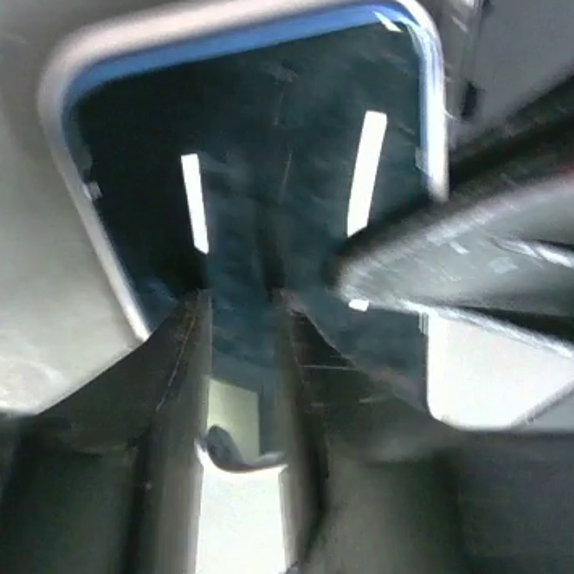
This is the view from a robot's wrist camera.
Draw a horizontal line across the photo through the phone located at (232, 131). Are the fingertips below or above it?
below

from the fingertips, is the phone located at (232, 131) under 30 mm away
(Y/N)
N

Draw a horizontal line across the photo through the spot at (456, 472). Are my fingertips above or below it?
above

